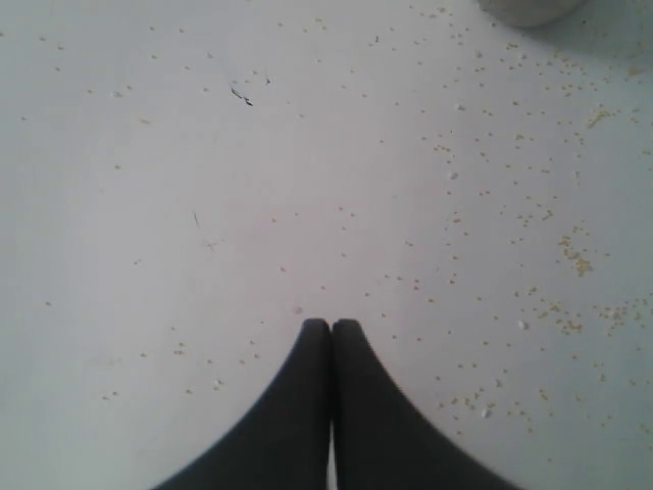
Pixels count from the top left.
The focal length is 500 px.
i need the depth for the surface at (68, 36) 0.270 metres
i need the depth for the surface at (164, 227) 0.259 metres
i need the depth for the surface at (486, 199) 0.278 metres
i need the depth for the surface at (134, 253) 0.256 metres
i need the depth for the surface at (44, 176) 0.257 metres
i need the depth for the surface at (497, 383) 0.263 metres
